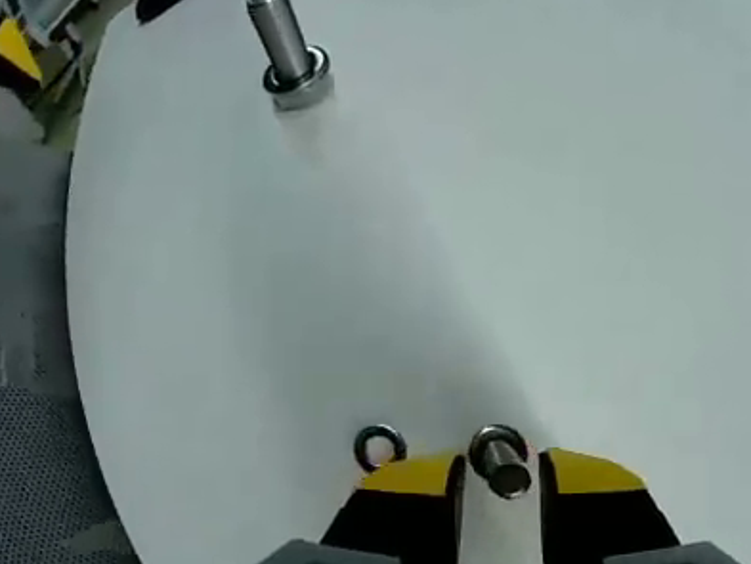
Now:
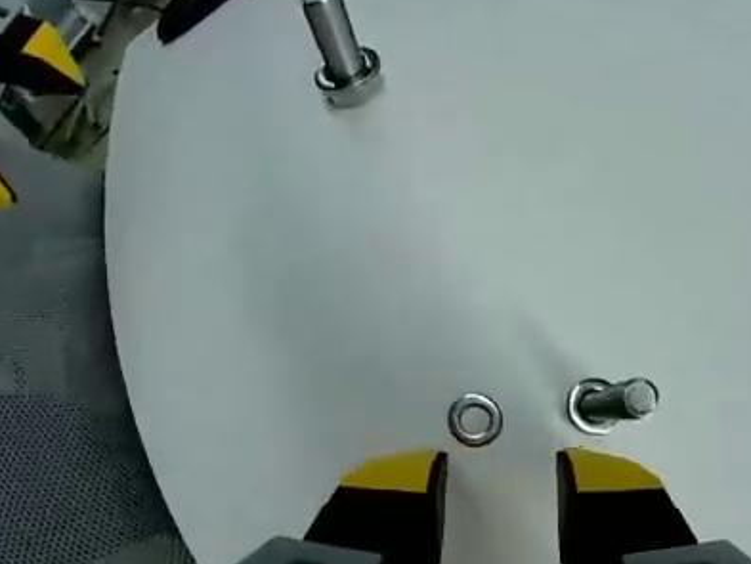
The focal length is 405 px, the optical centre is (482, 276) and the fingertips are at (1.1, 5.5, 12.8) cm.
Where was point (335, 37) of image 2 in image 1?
[281, 38]
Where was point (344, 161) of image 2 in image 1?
[285, 168]
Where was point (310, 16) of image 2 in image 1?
[255, 16]
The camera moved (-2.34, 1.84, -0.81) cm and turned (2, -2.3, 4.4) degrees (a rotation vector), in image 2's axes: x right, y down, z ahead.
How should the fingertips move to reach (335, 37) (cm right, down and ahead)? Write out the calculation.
In image 1: (281, 38)
Lens distortion: too large to triangulate
Depth by eye ~ 16.2 cm
Right of the camera ~ -7.1 cm
Down from the camera ~ -11.6 cm
From the fingertips = (right, down, depth) - fingertips = (-7.1, -11.6, 16.2) - (1.1, 5.5, 12.8) = (-8.2, -17.1, 3.4) cm
Is that point where the fingertips would close? no
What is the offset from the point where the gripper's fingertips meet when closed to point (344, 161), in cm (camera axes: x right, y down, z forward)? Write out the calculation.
In image 1: (285, 168)
Lens distortion: too large to triangulate
Depth by eye ~ 18.7 cm
Right of the camera ~ -6.8 cm
Down from the camera ~ -5.7 cm
From the fingertips = (right, down, depth) - fingertips = (-6.8, -5.7, 18.7) - (1.1, 5.5, 12.8) = (-7.9, -11.2, 5.9) cm
Is that point where the fingertips would close? no
